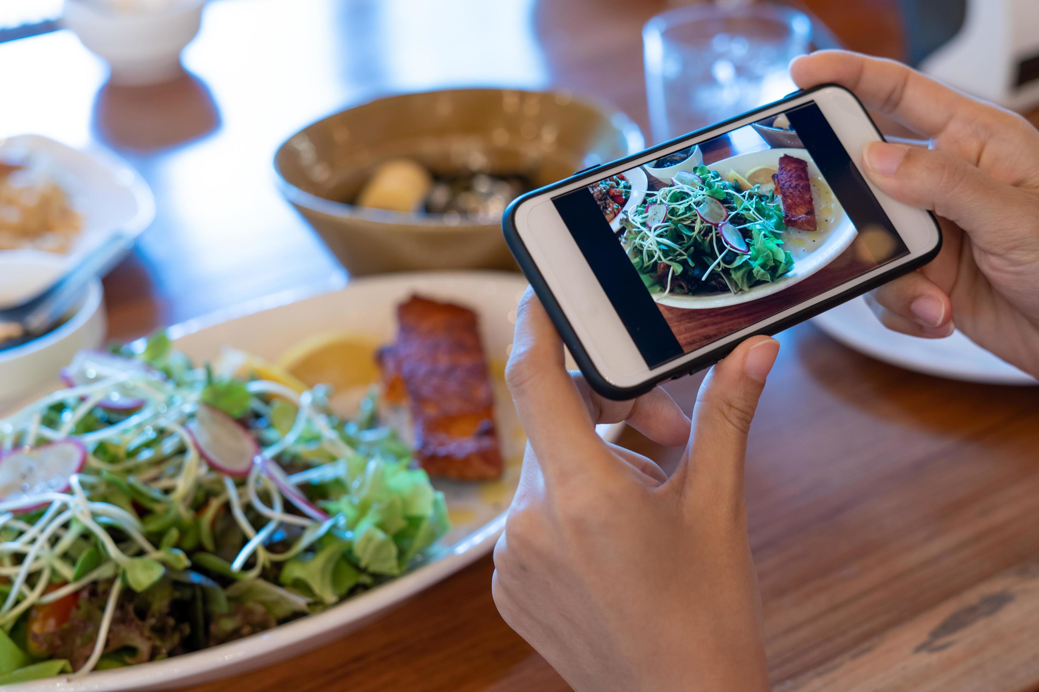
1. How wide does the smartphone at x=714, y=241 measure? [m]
0.068 metres
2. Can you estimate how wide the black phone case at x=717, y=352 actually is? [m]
0.070 metres
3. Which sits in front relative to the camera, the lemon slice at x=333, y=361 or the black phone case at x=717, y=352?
The black phone case
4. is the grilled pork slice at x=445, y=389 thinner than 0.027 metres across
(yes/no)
No
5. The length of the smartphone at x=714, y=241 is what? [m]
0.128 metres
